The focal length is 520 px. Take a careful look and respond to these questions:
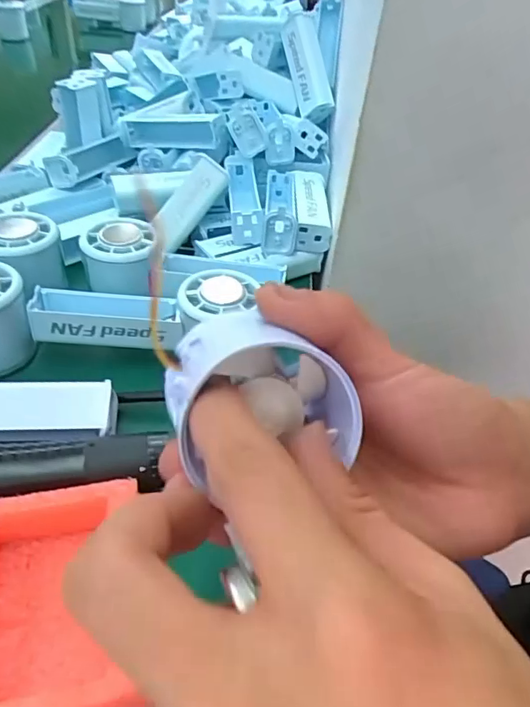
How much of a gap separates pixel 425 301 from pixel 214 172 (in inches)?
8.49

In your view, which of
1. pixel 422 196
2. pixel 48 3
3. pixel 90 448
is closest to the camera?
pixel 90 448

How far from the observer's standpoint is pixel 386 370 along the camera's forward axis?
16.7cm

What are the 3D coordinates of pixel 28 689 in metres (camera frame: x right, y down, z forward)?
(-0.093, 0.133, 0.207)

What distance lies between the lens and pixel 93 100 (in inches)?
20.62

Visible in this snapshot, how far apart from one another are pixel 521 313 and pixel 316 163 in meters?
0.243

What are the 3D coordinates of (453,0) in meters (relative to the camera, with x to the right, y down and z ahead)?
(0.110, -0.207, 0.306)

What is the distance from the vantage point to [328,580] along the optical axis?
8.6cm

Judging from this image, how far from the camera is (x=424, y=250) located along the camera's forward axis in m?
0.426

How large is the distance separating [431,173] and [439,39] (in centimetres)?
8.7

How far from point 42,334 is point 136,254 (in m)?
0.084

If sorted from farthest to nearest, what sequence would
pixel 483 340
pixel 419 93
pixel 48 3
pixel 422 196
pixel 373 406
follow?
1. pixel 48 3
2. pixel 483 340
3. pixel 422 196
4. pixel 419 93
5. pixel 373 406

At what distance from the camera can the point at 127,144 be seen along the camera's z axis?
522 mm

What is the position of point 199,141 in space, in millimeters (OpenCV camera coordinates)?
(-63, -205, 504)

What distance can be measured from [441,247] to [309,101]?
0.230 meters

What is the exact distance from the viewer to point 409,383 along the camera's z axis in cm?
16.6

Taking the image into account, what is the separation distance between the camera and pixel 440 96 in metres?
0.348

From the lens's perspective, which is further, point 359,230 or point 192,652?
point 359,230

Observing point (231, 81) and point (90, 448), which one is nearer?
point (90, 448)

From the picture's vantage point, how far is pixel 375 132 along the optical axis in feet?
1.164

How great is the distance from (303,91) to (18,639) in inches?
20.94

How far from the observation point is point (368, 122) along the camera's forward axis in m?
0.349

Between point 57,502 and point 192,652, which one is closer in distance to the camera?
point 192,652
